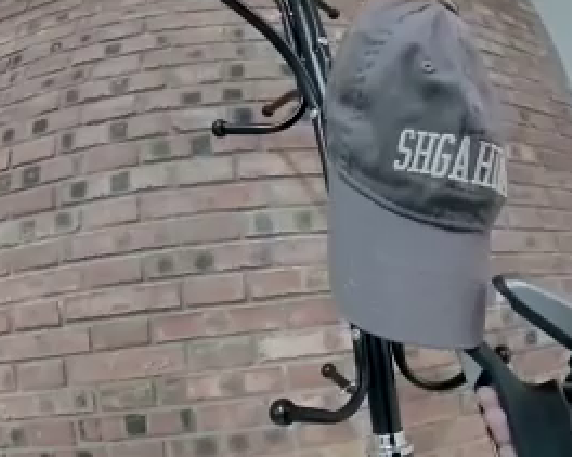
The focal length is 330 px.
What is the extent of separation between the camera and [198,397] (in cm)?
54.7

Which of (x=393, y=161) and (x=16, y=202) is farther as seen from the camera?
(x=16, y=202)

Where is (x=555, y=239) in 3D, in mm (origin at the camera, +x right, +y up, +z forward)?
(721, 17, 749)

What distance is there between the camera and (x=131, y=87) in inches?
29.14

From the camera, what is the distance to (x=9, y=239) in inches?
23.96

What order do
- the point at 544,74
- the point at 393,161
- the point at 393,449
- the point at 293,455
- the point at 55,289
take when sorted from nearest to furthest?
1. the point at 393,161
2. the point at 393,449
3. the point at 293,455
4. the point at 55,289
5. the point at 544,74

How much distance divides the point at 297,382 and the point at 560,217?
33.10 inches

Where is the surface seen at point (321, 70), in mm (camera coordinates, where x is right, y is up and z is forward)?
(42, 199, 415)

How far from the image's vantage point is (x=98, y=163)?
2.216 feet

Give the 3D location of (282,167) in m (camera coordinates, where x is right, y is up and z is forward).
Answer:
(-0.007, 0.127, 0.708)

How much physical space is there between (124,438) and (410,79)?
0.694m

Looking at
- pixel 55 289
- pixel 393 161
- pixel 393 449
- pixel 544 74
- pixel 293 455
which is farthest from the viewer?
pixel 544 74

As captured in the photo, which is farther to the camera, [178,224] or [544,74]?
[544,74]

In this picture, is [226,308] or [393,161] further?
[226,308]

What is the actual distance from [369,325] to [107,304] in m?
0.560

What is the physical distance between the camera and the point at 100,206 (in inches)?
25.43

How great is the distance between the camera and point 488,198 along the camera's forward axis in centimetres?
19.8

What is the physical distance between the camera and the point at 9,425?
485 mm

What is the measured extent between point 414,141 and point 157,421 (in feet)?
2.025

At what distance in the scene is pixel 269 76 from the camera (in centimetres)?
77.9

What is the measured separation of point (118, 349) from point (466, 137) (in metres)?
0.634

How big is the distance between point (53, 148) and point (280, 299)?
24.02 inches

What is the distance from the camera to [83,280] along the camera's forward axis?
59.6 centimetres
